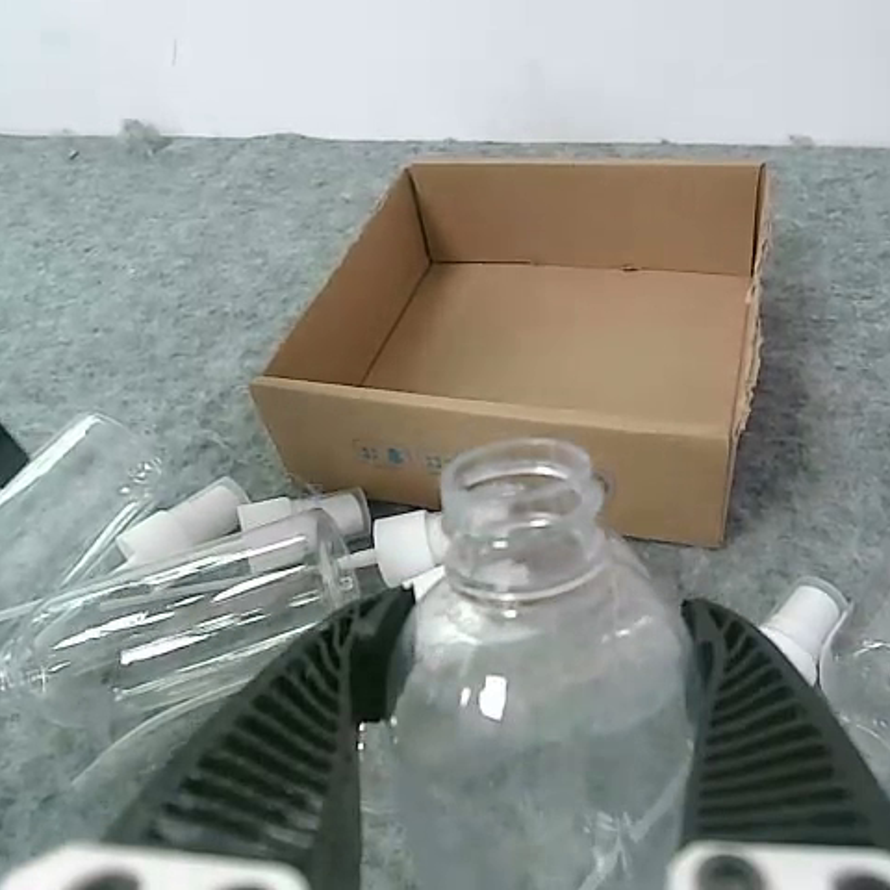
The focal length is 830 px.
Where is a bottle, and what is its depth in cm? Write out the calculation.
Pixel: (542, 681)
Edges: (392, 664), (690, 664)
Span in pixels = 690 − 392 = 298 px
Actual span ≈ 4.0 cm
Distance from the camera = focal length × actual span ÷ span in pixels = 830 × 4.0 ÷ 298 = 11.1 cm
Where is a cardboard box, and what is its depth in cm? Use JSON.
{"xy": [512, 297], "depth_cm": 37.2}
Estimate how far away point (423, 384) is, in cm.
33.9
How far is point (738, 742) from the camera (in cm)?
9.1
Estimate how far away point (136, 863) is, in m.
0.07
